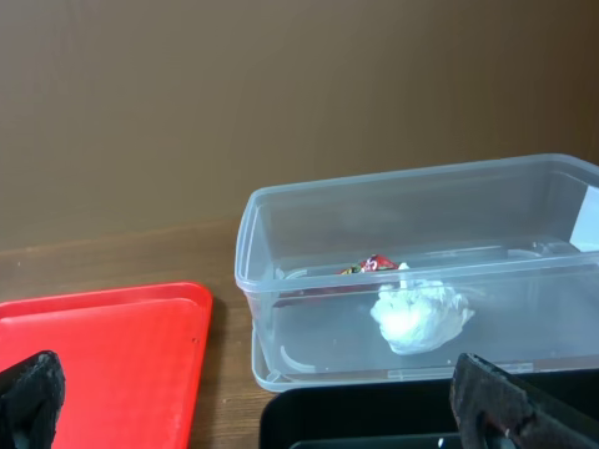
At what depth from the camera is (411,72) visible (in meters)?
0.559

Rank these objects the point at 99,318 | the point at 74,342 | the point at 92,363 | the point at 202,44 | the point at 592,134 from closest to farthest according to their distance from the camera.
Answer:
the point at 92,363, the point at 74,342, the point at 99,318, the point at 202,44, the point at 592,134

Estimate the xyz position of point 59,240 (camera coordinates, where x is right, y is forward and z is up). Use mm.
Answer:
(-395, 626, -26)

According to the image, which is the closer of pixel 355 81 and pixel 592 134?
pixel 355 81

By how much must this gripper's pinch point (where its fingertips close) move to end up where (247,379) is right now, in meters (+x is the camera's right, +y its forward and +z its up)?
(-0.034, 0.243, -0.096)

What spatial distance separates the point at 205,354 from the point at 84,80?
41.0cm

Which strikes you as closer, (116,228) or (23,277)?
(23,277)

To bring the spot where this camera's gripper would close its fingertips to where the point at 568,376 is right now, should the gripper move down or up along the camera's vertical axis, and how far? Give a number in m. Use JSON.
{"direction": "down", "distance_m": 0.058}

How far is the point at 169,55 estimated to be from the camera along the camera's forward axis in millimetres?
520

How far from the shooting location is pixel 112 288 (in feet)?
1.588

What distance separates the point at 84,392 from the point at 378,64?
512 millimetres

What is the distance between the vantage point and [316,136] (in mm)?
587

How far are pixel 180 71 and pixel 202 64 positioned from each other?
0.106 ft

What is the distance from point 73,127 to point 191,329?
36.2 centimetres

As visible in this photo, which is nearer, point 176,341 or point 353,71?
point 176,341

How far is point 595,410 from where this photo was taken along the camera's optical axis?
0.273 m

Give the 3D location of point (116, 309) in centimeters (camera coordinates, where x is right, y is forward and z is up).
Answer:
(-20.8, 44.0, -9.7)

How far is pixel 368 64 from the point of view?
549mm

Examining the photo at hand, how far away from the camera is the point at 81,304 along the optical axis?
1.465 ft

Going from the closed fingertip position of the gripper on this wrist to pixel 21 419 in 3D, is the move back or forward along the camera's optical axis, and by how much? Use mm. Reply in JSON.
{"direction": "back", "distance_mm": 21}

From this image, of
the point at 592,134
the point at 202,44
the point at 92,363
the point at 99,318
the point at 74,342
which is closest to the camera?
the point at 92,363

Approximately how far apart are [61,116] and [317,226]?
0.398m

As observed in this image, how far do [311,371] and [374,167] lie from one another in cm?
36.5

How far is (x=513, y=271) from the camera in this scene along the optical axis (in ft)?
0.907

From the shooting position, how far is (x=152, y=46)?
0.514 meters

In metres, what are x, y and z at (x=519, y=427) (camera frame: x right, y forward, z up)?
(0.039, 0.076, -0.036)

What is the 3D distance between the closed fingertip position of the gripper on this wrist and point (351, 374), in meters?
0.252
